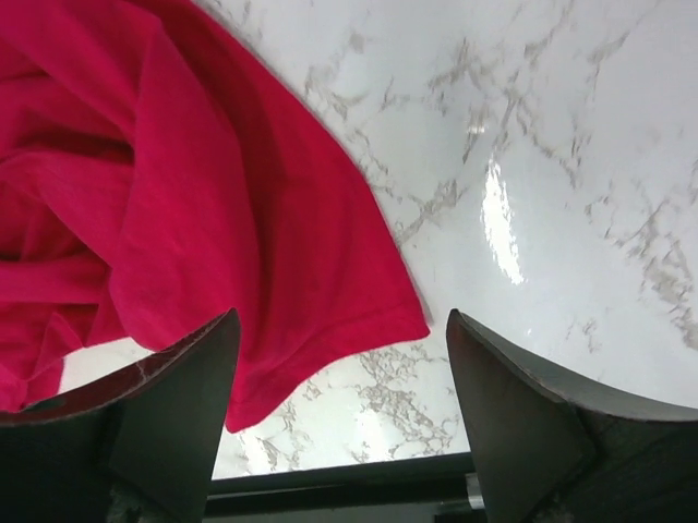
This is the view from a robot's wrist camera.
camera-to-pixel (213, 153) distance:
19 cm.
greater camera distance (pixel (404, 56), pixel (654, 393)):
Pixel (654, 393).
pixel (346, 351) depth from viewpoint:
25 cm.
pixel (389, 224) camera range:
22 cm.
camera range to pixel (232, 87):
21 cm.
pixel (430, 187) depth value:
21 cm.
estimated 3D distance, pixel (430, 187) to pixel (654, 393):
17 cm.
